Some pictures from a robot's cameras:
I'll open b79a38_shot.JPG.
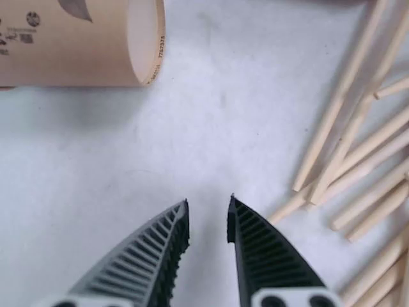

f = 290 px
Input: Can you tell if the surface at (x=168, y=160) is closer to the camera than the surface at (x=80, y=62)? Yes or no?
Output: no
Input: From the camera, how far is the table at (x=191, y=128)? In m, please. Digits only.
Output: 0.160
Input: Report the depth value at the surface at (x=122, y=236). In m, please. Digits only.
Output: 0.161
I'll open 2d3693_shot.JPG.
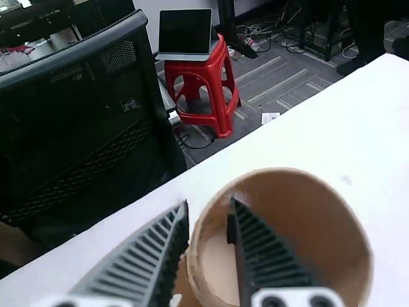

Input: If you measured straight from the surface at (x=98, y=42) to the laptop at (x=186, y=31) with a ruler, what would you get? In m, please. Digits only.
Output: 0.913
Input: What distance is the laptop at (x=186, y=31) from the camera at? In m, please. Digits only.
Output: 1.290
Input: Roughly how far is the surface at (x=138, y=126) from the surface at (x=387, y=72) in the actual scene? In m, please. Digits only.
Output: 0.515
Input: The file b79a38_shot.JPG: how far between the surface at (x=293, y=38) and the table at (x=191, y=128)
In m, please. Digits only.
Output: 0.073
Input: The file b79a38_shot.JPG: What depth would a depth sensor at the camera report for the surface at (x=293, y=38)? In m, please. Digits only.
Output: 0.156
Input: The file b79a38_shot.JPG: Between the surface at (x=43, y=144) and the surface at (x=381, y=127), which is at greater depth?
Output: surface at (x=43, y=144)
